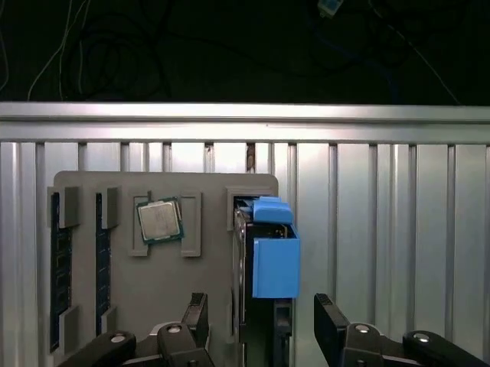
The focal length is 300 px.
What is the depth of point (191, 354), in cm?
8.8
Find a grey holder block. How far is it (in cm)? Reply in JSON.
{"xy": [191, 200], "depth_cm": 27.3}
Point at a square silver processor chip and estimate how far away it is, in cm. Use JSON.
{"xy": [158, 215], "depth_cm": 26.8}
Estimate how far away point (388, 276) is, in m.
0.30
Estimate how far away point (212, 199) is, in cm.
28.2
